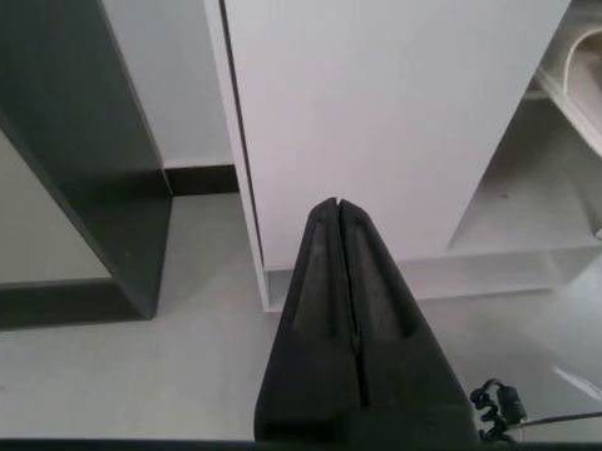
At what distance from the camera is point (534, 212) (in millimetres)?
563

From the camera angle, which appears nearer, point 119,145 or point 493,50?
point 493,50

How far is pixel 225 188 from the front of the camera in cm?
74.8

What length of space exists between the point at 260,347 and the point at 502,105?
0.437m

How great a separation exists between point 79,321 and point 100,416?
0.137 meters

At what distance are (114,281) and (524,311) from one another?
59.6 centimetres

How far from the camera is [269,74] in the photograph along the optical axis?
11.71 inches

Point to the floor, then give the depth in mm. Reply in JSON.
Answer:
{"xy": [200, 345], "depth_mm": 590}

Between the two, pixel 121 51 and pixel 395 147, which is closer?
pixel 395 147

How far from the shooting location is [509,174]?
0.602 m

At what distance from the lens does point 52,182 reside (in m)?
0.367

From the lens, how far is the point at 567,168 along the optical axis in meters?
0.593

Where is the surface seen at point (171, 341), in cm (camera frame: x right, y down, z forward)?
(-18.9, 17.0, 59.4)

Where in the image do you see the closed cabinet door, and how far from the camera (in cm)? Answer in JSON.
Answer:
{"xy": [381, 100], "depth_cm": 32.5}

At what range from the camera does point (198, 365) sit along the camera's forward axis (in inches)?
22.58

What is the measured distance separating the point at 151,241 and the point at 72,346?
0.614ft

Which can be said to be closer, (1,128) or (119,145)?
(1,128)

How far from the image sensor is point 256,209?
42.1cm

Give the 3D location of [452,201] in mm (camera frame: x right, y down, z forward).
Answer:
(163, -26, 439)
